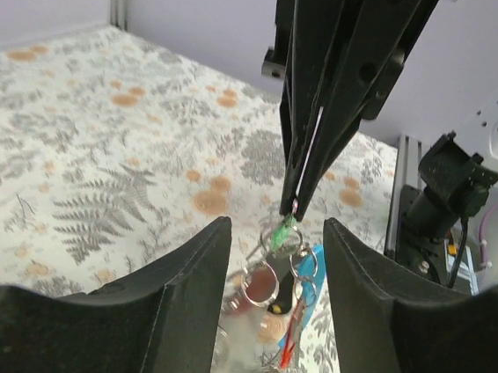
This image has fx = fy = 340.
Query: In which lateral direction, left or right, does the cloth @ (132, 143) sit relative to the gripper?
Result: Left
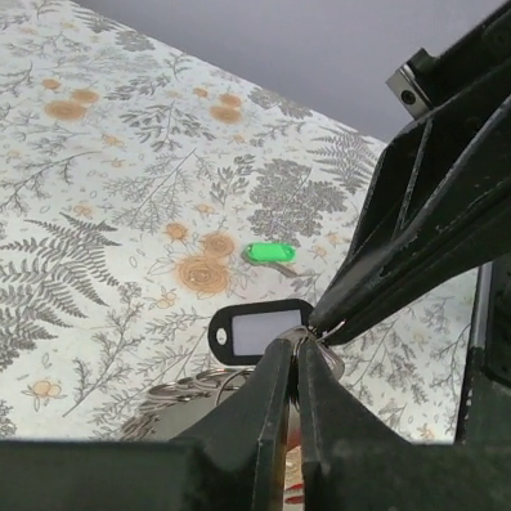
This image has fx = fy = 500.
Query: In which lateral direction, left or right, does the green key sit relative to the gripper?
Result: Left
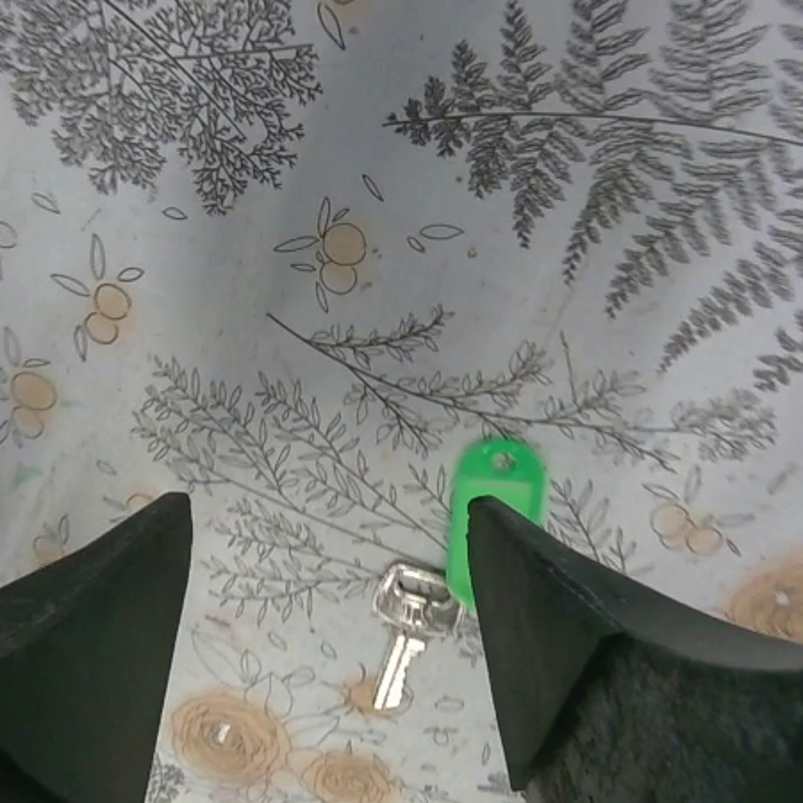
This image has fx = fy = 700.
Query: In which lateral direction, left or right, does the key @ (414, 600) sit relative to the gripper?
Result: Right
